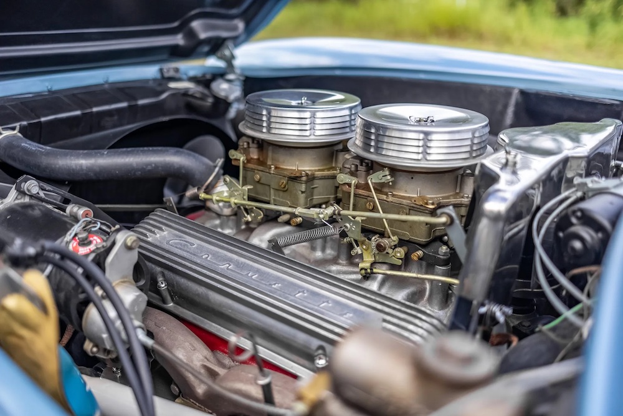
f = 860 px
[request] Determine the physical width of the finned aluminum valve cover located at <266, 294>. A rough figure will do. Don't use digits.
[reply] One hundred twelve millimetres
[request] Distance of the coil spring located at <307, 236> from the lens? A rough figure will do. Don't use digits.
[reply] One thousand sixty-nine millimetres
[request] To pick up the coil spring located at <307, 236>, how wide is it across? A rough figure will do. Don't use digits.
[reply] Fourteen millimetres
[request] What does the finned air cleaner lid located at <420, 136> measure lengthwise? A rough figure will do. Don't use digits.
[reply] One hundred fifty-five millimetres
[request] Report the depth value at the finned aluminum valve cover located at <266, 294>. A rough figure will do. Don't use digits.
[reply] Nine hundred thirty-nine millimetres
